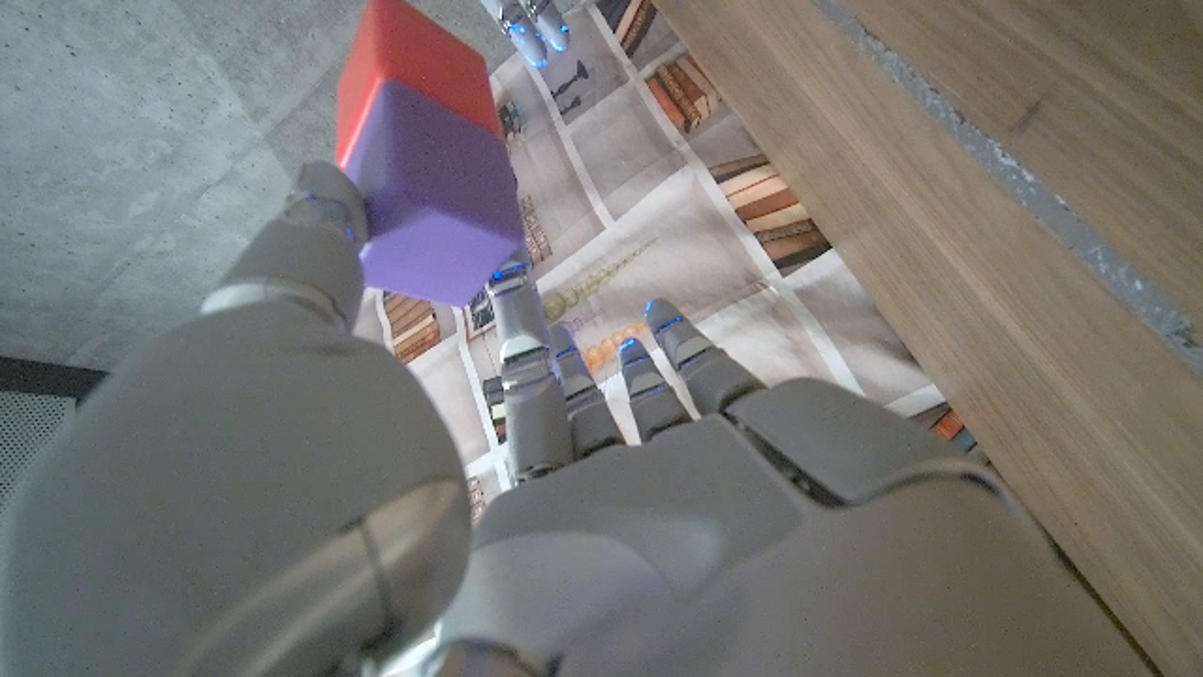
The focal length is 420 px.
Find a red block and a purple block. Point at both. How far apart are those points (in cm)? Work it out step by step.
Red block: at (406, 53), depth ≈ 13.1 cm
Purple block: at (427, 166), depth ≈ 11.7 cm
Difference in the image plane ≈ 4.0 cm
Depth difference = 13.1 - 11.7 = 1.4 cm
Total distance = √(difference in the image plane² + depth difference²) = √(4.0² + 1.4²) = 4.2 cm
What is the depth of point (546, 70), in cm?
81.2
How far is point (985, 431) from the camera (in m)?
0.385
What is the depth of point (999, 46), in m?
0.202
